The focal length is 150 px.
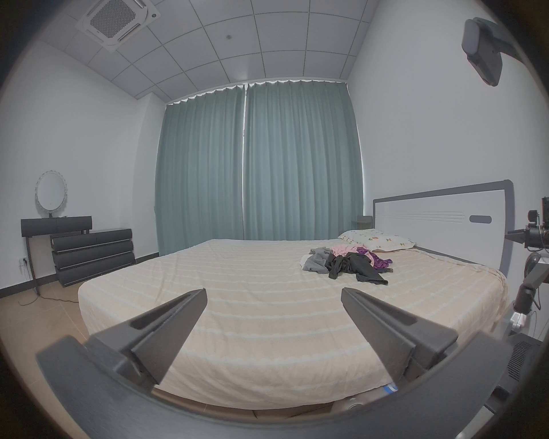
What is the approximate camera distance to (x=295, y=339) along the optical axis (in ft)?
0.99

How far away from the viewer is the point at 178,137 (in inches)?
81.45

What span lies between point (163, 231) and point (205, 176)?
124.5cm

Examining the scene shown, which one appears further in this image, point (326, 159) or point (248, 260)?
point (326, 159)

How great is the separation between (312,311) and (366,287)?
0.897 ft

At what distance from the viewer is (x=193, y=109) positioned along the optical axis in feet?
6.62

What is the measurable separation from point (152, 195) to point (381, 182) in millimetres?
3352

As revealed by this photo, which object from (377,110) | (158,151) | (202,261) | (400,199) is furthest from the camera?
(158,151)

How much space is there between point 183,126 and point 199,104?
471mm

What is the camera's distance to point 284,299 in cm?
49.1

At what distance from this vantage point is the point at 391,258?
2.583 ft

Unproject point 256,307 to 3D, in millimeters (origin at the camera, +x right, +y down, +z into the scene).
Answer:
(-58, 288, 437)

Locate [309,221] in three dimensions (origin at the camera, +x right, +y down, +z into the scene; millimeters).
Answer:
(482, 34, 1976)

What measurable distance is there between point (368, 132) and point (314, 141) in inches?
29.31

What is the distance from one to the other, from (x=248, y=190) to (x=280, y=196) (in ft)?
1.51

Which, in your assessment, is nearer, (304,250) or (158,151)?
(304,250)

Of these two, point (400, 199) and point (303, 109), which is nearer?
point (400, 199)

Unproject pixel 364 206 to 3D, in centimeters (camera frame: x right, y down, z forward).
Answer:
(125.9, -17.9, 185.5)

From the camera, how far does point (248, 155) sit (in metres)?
1.98

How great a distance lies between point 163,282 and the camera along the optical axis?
542 mm

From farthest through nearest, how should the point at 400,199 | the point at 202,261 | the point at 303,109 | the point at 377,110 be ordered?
the point at 303,109, the point at 377,110, the point at 400,199, the point at 202,261

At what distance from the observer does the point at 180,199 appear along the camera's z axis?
213.3cm

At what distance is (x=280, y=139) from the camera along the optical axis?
1935mm
